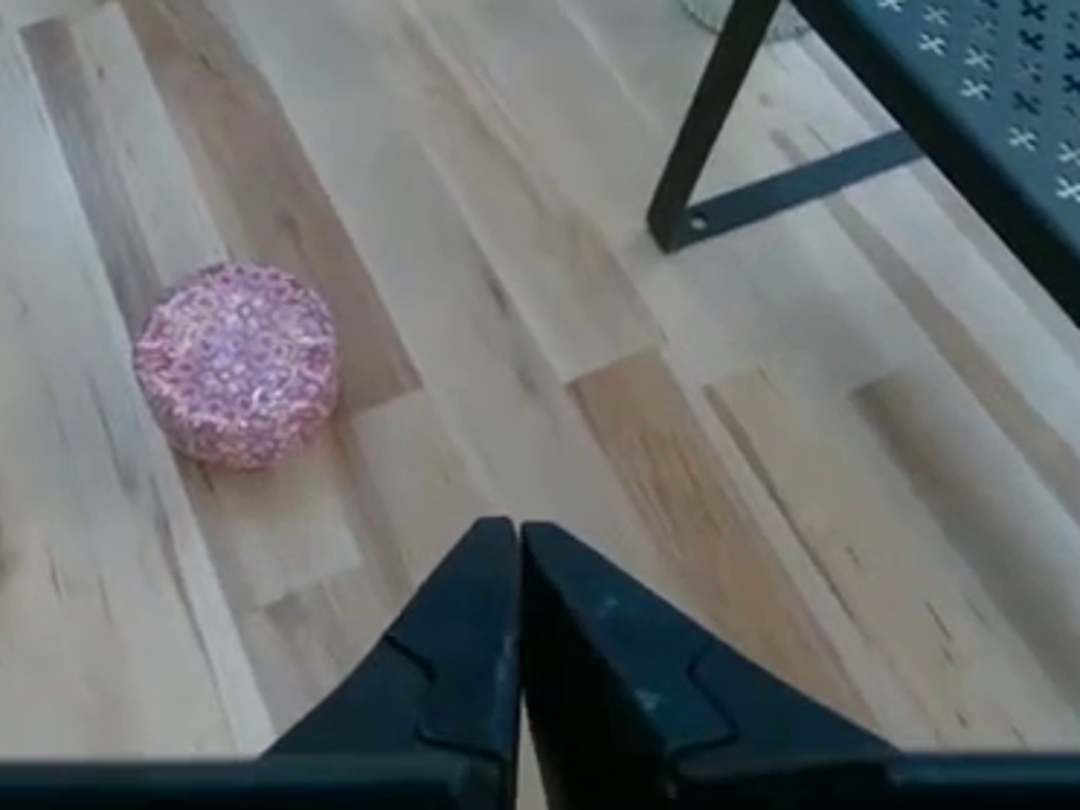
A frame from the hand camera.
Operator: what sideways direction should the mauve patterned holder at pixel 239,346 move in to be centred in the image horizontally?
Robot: Right
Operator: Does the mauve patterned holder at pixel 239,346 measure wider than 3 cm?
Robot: Yes
